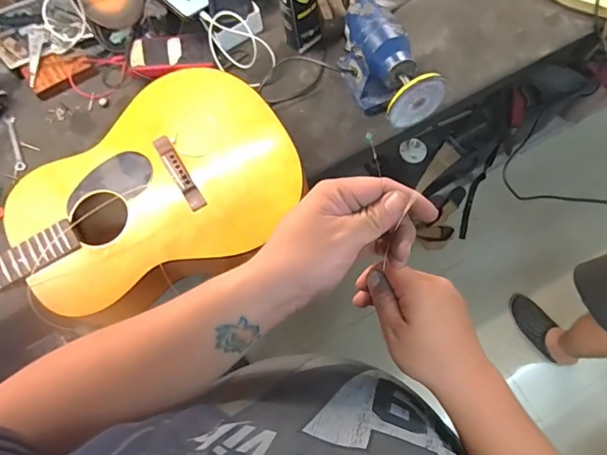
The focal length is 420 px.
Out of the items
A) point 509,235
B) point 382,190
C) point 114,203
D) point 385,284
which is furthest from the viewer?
point 509,235

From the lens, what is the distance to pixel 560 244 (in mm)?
1304

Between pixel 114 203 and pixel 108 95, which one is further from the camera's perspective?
pixel 108 95

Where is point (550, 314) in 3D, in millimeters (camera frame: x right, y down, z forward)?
(855, 298, 1316)

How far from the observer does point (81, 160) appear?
786 millimetres

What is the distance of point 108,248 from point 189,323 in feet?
1.496

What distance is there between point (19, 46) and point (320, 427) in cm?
102.4

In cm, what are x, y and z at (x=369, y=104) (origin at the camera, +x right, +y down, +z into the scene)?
(14.0, -24.7, 86.5)

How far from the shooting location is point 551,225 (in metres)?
1.322

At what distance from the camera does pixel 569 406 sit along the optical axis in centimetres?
129.9

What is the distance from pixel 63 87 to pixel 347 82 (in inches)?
22.63

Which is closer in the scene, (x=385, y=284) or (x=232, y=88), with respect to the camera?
(x=385, y=284)

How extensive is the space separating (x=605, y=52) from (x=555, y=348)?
3.248ft

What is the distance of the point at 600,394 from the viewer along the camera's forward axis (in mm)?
1246

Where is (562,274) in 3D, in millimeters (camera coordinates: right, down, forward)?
(877, 158, 1294)

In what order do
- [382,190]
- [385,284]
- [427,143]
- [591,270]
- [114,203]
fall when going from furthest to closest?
[427,143]
[591,270]
[114,203]
[385,284]
[382,190]

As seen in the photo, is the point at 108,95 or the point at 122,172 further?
the point at 108,95

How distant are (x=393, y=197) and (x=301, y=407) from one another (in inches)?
7.13

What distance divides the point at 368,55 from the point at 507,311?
3.545ft

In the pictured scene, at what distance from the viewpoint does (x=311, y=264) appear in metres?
0.313

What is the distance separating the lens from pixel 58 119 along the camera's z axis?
933 mm

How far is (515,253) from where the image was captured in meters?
1.404

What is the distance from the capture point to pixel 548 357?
1.353m
